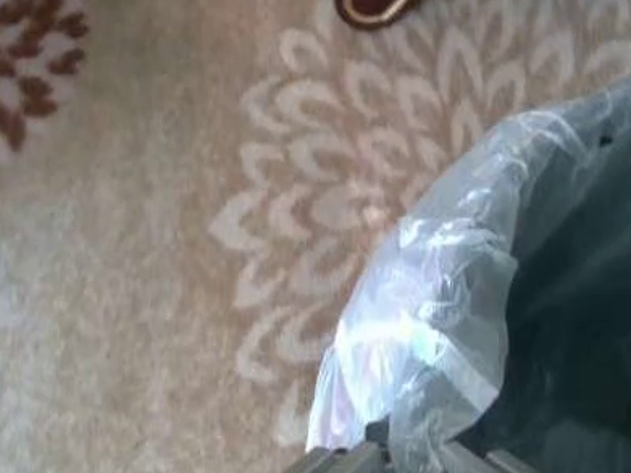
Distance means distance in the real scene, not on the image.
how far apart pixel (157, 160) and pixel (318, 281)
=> 18.3 centimetres
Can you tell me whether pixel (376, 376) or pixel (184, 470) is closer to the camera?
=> pixel (376, 376)
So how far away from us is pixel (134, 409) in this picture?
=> 44.8 centimetres
